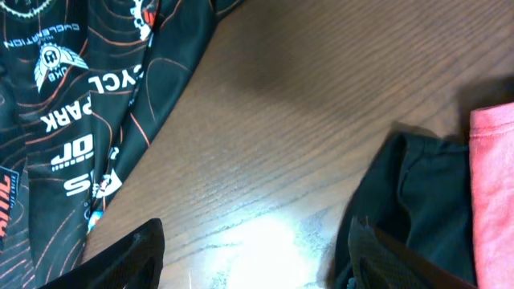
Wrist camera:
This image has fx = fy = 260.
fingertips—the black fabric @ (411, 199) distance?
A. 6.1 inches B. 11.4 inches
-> A.
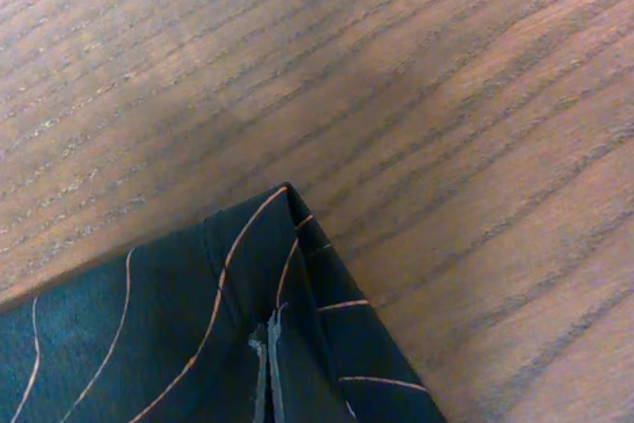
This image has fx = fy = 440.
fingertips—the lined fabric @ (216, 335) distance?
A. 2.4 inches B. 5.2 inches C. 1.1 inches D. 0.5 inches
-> D.
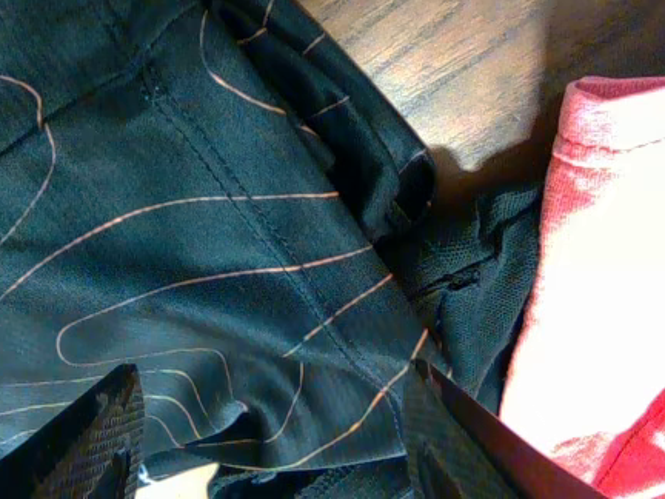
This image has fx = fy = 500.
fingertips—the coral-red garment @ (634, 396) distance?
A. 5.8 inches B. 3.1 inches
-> A.
